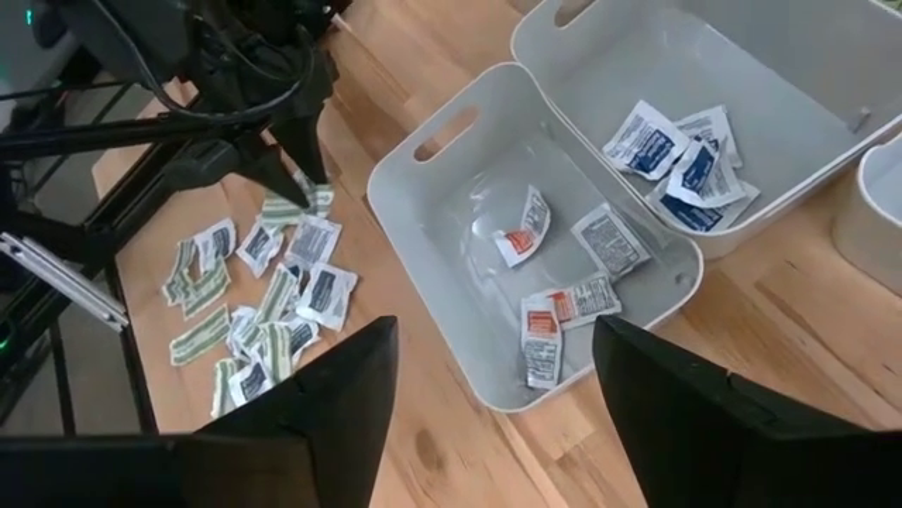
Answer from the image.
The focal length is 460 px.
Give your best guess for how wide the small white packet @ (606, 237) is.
0.032 m
